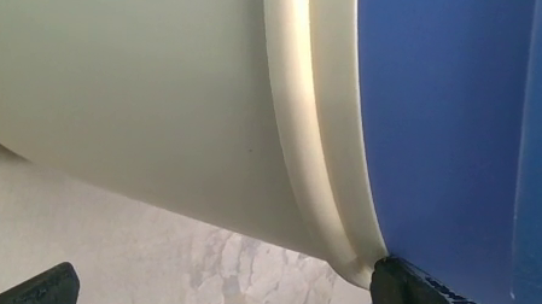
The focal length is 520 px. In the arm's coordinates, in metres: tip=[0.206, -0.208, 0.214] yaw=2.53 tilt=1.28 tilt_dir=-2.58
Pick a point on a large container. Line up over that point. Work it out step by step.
Large container: pixel (296, 59)
Going straight down, the gripper lands at: (232, 269)
Error right in the image ≈ -0.031 m, after correcting for the viewing angle (in raw pixels, the point is right of the landing spot)
Error up in the image ≈ 0.038 m
Image right, in the arm's axes = (cos(yaw), sin(yaw)) = (cos(2.53), sin(2.53)) = (-0.819, 0.574)
Image up, in the arm's axes = (-sin(yaw), cos(yaw)) = (-0.574, -0.819)
Move = error right * image right + error up * image up = -0.031 * (-0.819, 0.574) + 0.038 * (-0.574, -0.819) = (0.004, -0.049) m
New position = tip + move = (0.206, -0.208) + (0.004, -0.049) = (0.210, -0.257) m
Length of the move = sqrt(0.004^2 + (-0.049)^2) = 0.049 m
Already lined up (within 0.02 m)? 0.049 >= 0.02, so no
